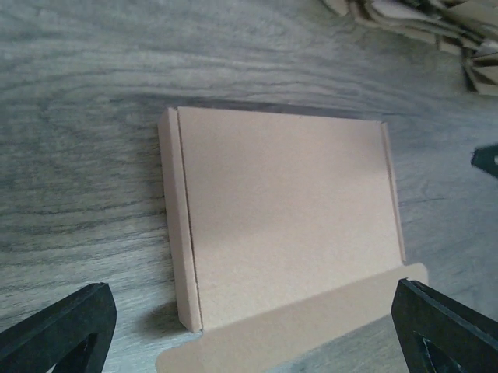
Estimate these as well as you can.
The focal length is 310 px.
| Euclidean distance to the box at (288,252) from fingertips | 11.4 cm |
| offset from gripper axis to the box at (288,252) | right by 2.4 cm / down by 5.4 cm |
